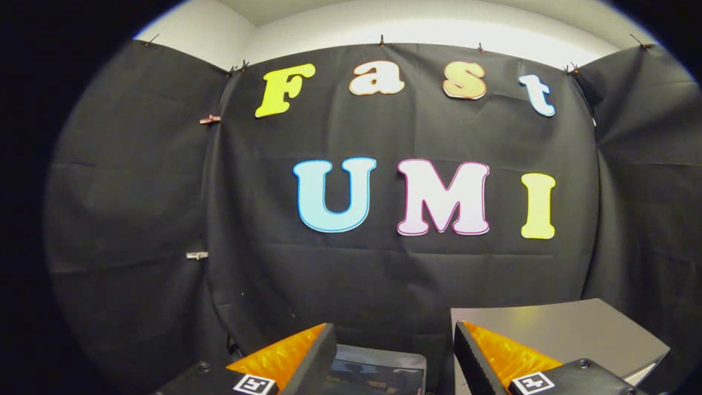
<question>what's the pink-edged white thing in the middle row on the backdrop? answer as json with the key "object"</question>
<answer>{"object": "a cutout letter m"}</answer>
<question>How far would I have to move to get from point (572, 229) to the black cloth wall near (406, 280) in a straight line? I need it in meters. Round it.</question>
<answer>approximately 0.77 metres</answer>
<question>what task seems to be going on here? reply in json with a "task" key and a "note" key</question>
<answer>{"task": "unclear", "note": "the gripper is open with nothing held between its fingers, so no specific task is plain to see"}</answer>
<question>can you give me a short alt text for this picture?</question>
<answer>a fisheye view from a gripper facing colorful letters on a dark cloth backdrop.</answer>
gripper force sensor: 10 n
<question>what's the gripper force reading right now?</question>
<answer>the gripper force sensor reads 10 n.</answer>
